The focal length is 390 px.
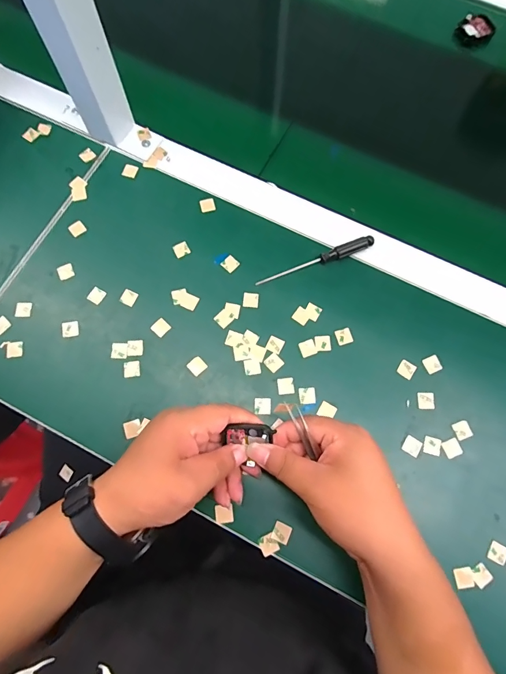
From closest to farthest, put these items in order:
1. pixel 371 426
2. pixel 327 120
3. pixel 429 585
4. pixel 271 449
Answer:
pixel 429 585
pixel 271 449
pixel 371 426
pixel 327 120

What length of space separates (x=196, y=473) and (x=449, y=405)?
252mm

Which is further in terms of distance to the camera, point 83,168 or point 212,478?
point 83,168

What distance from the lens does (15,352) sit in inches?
15.30

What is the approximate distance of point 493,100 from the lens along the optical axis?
947 millimetres

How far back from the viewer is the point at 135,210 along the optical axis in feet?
1.440

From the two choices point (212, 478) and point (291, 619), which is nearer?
point (212, 478)

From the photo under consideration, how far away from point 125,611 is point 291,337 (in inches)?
10.60

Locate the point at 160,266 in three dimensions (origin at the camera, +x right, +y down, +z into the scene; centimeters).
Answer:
(-9.9, -7.6, 41.6)

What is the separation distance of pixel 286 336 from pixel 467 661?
277 mm

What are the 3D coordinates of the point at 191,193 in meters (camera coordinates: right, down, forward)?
(-0.070, -0.165, 0.441)

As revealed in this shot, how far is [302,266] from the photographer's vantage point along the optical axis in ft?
1.355

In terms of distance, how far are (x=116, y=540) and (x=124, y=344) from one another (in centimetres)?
17.8

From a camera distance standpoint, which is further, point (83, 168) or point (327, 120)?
point (327, 120)

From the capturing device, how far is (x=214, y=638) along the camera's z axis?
0.283 m

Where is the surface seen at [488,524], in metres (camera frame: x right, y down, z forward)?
(0.212, 0.169, 0.348)

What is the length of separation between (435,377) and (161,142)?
1.319 feet

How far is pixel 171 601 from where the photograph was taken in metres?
0.316

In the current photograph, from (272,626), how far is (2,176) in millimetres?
545

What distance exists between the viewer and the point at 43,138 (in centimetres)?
45.9

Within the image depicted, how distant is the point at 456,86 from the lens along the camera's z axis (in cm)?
98.4

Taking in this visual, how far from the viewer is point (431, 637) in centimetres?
25.1

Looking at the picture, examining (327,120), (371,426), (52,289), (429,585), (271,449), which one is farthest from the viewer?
(327,120)
